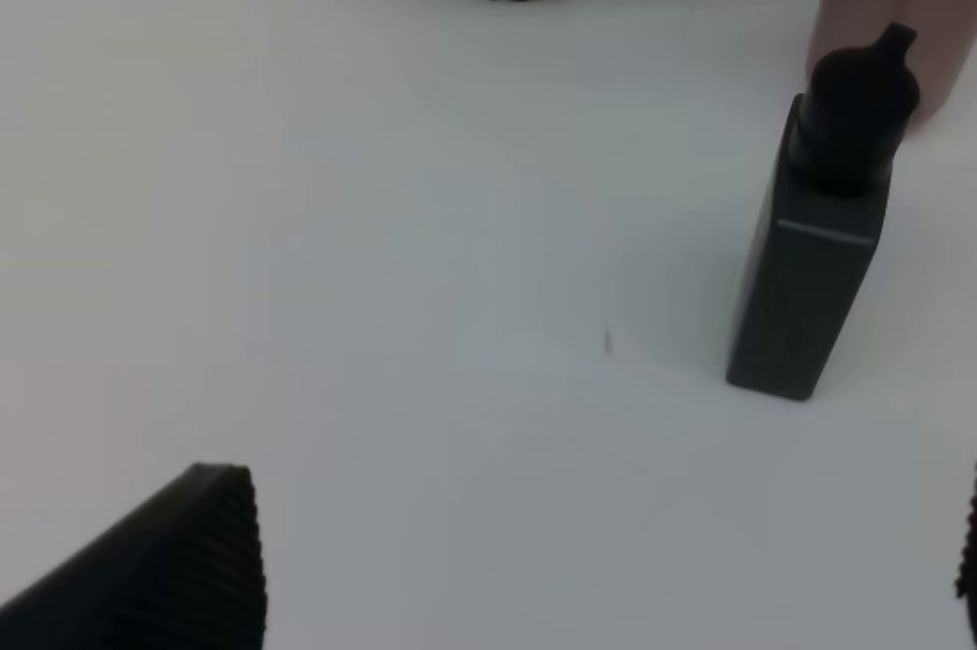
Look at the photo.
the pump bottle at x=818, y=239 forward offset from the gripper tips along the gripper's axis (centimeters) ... 19.8
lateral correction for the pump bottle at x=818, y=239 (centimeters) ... 6.8 right
